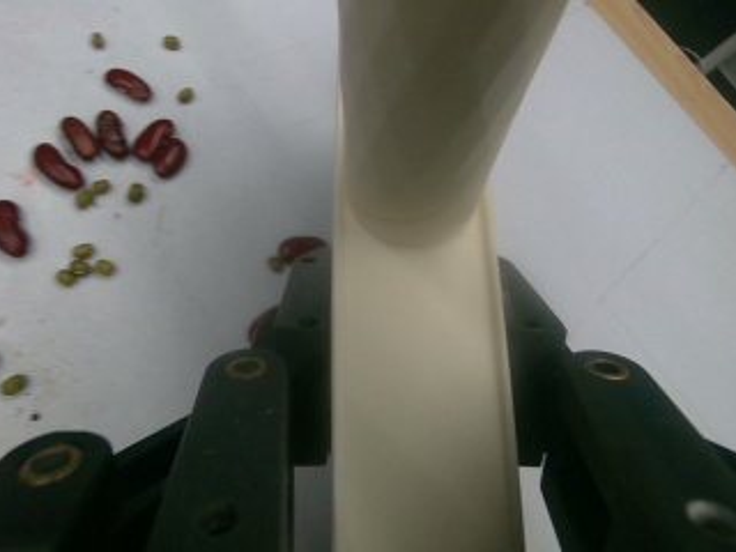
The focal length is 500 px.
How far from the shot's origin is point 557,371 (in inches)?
2.97

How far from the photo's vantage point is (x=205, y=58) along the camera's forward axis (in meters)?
0.174

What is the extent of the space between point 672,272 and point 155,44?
0.229 metres

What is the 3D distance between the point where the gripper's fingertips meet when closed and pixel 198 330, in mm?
59

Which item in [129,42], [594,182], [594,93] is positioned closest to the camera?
[129,42]

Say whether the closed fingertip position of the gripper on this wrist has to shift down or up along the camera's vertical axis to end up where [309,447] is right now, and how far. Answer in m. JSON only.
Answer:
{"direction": "down", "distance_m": 0.020}

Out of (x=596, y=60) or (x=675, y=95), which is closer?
(x=596, y=60)

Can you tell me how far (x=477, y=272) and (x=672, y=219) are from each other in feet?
0.655

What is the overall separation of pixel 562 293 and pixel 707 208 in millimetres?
120

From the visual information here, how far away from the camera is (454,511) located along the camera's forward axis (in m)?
0.069

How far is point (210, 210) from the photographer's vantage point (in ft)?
0.499

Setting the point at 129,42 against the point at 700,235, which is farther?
the point at 700,235

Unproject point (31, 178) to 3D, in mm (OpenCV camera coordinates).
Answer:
(-93, -27, 136)

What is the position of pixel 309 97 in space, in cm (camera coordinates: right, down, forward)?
(-2.2, -6.6, 18.5)

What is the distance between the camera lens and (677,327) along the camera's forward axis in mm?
211

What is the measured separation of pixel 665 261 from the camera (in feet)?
0.738

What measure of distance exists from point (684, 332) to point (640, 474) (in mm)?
189

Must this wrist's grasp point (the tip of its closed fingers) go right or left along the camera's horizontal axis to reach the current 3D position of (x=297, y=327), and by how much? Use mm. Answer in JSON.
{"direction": "left", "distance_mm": 18}

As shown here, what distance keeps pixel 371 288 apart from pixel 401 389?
0.018m

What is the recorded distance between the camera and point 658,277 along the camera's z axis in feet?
0.718

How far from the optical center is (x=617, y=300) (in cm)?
20.3

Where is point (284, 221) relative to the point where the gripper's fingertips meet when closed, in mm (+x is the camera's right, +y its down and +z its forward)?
(-33, -24, 48)

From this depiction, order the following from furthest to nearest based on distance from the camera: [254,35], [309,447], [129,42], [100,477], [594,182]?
1. [594,182]
2. [254,35]
3. [129,42]
4. [309,447]
5. [100,477]

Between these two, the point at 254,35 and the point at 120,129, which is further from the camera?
the point at 254,35

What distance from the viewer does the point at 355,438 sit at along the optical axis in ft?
0.239

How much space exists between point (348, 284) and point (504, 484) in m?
0.039

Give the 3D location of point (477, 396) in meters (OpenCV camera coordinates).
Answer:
(0.017, 0.018, 0.076)
